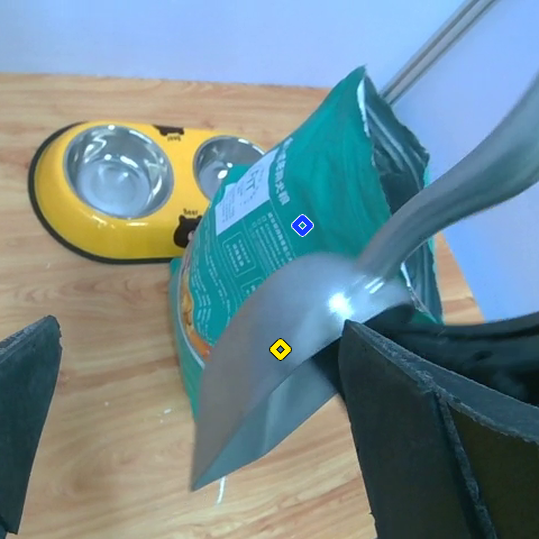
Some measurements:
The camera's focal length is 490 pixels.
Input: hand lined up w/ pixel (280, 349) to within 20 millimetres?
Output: no
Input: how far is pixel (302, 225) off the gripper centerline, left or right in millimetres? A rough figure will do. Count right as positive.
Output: 68
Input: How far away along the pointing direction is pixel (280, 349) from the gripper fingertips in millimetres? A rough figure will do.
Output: 10
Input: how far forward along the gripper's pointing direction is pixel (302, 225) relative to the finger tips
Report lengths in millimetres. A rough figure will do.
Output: 154
